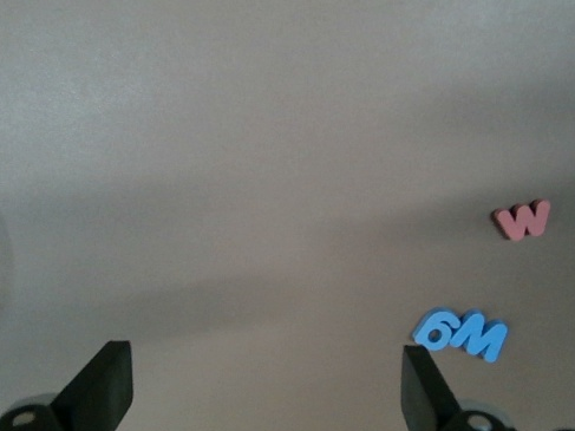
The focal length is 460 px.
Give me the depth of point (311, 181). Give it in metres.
Approximately 0.322 m.
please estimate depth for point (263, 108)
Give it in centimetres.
Close to 31.1 cm.
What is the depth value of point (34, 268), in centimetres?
Roughly 34.8 cm.
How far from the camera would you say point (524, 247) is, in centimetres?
Close to 32.7 cm.
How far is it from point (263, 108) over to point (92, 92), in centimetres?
About 11.9 cm.
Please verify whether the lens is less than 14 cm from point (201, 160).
No
